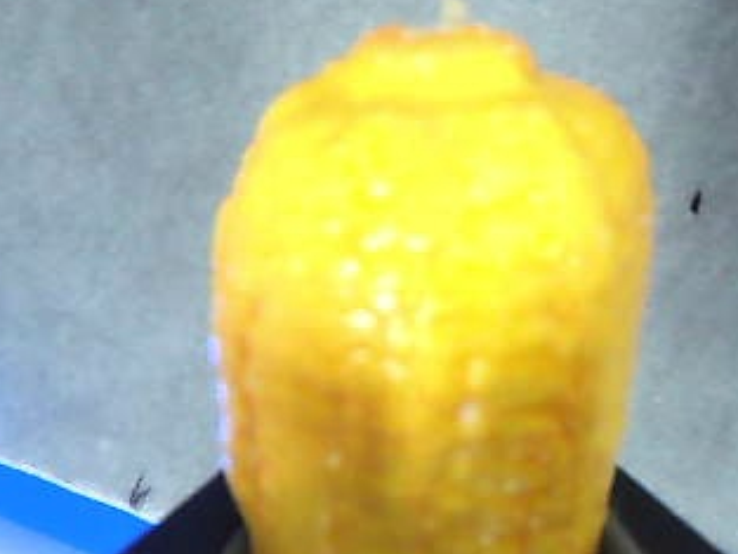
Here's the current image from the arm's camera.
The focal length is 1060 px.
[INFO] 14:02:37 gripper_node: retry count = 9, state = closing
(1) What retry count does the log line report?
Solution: 9
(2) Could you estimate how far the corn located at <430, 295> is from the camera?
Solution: 0.093 metres
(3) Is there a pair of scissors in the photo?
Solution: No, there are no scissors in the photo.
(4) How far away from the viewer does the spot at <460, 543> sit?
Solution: 0.099 metres
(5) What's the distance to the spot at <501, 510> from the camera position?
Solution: 0.098 metres
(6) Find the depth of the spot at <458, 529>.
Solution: 0.098 metres
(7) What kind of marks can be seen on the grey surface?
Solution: Small black marks
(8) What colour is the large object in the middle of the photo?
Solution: Yellow
